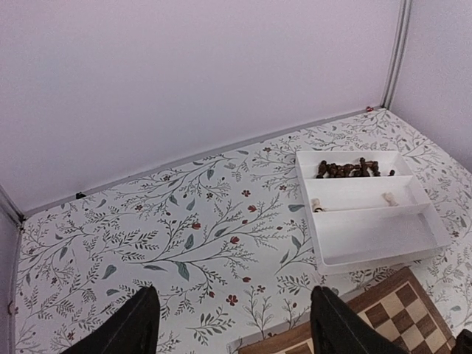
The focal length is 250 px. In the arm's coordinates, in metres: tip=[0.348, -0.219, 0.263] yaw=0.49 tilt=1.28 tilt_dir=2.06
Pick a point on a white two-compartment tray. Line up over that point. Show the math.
White two-compartment tray: pixel (361, 232)
Going straight down, the gripper lands: below the image
Error right in the image ~ 0.220 m
Error up in the image ~ 0.191 m
Image right, in the arm's axes = (cos(yaw), sin(yaw)) = (cos(0.49), sin(0.49)) = (0.882, 0.471)
Image up, in the arm's axes = (-sin(yaw), cos(yaw)) = (-0.471, 0.882)
Move = error right * image right + error up * image up = 0.220 * (0.882, 0.471) + 0.191 * (-0.471, 0.882) = (0.104, 0.272) m
Target = tip + move = (0.348, -0.219) + (0.104, 0.272) = (0.452, 0.053) m
Length of the move = sqrt(0.104**2 + 0.272**2) = 0.291 m
Lined up before the move (within 0.02 m)? 0.291 >= 0.02, so no
